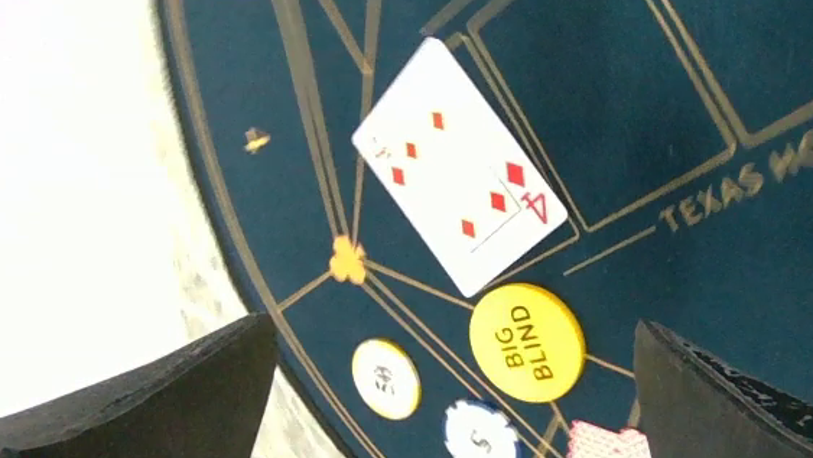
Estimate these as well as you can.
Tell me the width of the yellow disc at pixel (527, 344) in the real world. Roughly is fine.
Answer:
5 cm.
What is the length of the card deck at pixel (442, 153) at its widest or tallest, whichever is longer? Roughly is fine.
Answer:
9 cm.
